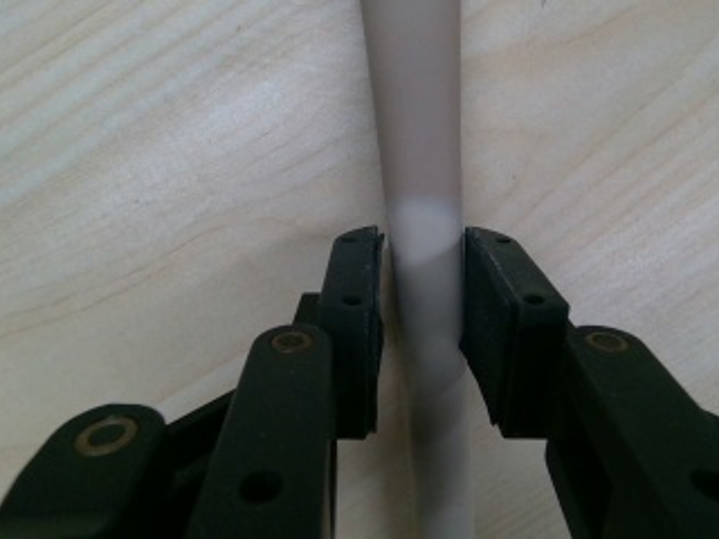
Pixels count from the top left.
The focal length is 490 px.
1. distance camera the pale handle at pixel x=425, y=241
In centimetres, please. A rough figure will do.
9 centimetres
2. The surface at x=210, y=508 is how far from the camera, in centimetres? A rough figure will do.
5 centimetres
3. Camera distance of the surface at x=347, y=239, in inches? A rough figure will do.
4 inches
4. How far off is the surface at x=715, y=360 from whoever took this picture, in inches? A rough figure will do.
4 inches
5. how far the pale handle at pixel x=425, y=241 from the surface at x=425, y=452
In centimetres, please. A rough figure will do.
4 centimetres
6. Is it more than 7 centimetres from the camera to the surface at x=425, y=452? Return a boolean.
true
